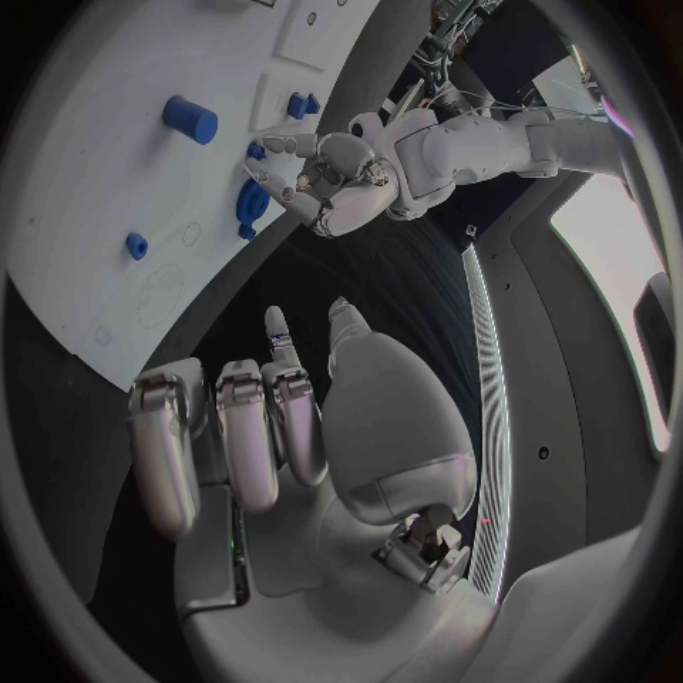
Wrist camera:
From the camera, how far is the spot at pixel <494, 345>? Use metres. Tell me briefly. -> The spot at pixel <494, 345> lies at roughly 1.43 m from the camera.
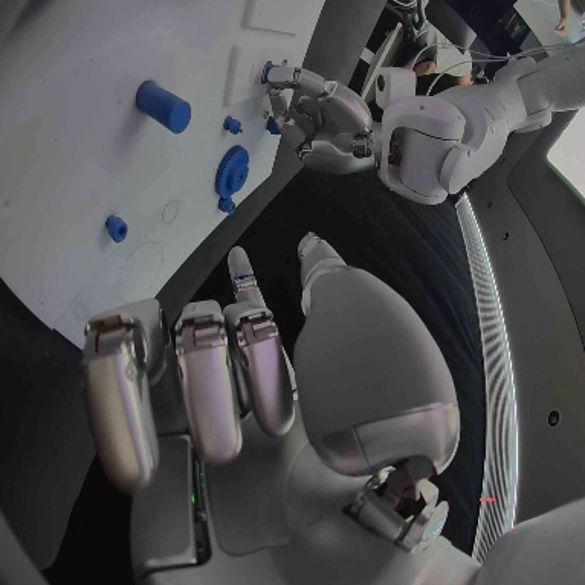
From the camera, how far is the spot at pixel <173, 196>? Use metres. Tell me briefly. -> The spot at pixel <173, 196> lies at roughly 0.18 m from the camera.
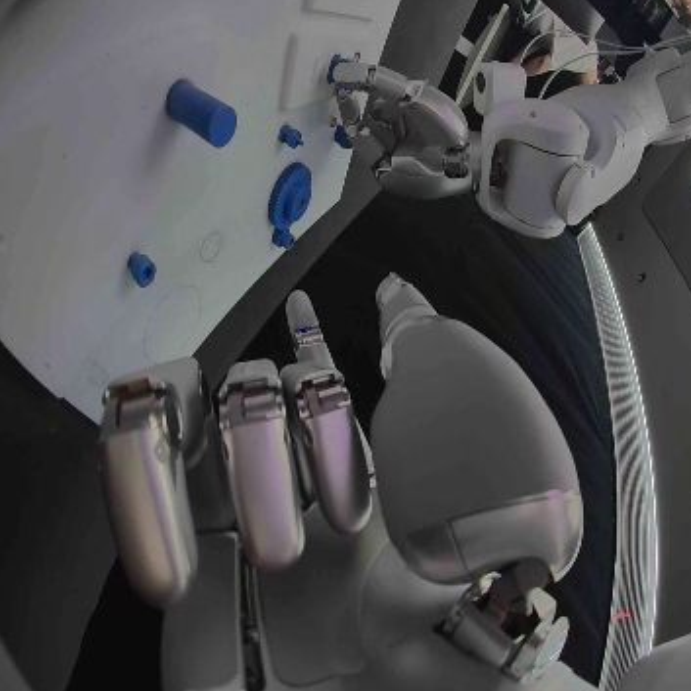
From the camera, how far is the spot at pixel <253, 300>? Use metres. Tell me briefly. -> The spot at pixel <253, 300> lies at roughly 0.34 m from the camera.
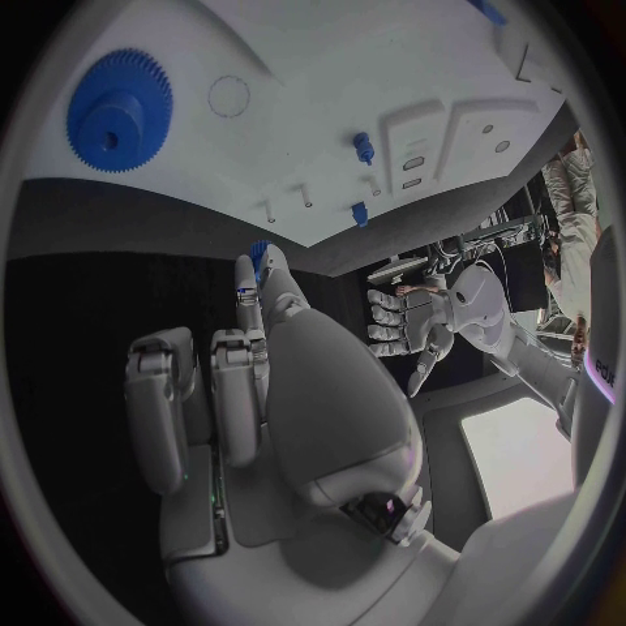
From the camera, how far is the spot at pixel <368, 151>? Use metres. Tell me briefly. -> The spot at pixel <368, 151> lies at roughly 0.11 m from the camera.
